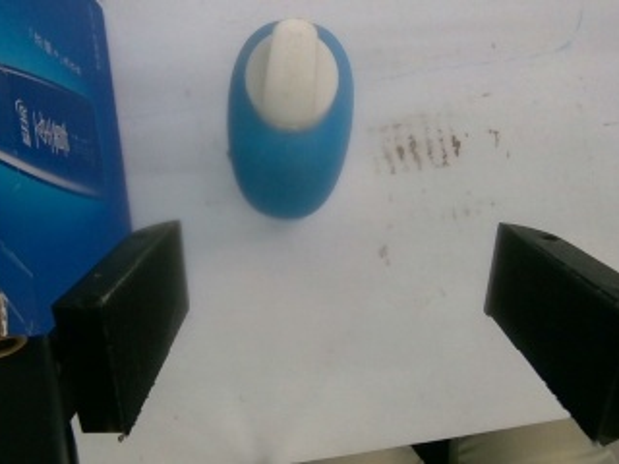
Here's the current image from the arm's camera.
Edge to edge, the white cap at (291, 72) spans 31mm.
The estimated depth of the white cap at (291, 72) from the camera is 140mm.
